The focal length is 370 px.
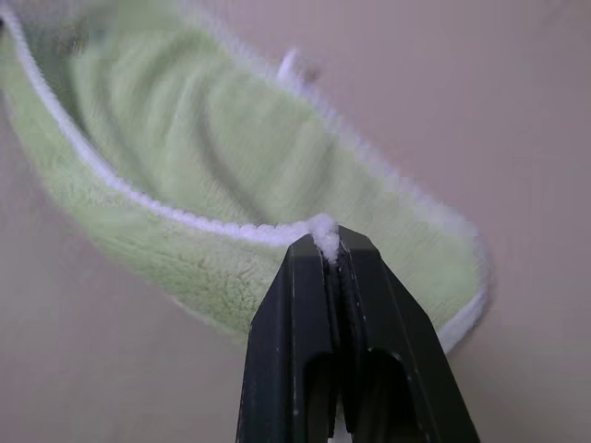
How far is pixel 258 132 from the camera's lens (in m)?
0.236

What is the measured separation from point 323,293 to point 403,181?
160 millimetres

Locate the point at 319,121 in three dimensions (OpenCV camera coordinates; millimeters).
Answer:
(18, -66, 241)

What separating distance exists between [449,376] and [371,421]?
0.052ft

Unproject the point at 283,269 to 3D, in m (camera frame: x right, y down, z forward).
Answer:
(-0.002, 0.010, 0.075)

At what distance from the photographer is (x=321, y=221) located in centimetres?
9.7

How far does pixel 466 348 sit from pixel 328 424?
0.423ft

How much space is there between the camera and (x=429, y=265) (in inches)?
7.14

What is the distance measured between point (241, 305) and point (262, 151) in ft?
0.428

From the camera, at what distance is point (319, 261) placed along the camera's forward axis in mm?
75

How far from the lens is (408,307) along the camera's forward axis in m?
0.067

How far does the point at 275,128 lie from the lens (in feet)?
0.781

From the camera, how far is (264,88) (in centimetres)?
26.5

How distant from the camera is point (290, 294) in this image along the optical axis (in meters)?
0.068

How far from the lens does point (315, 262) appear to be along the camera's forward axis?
0.245ft

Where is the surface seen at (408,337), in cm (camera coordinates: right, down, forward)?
(2.0, 2.0, 6.1)
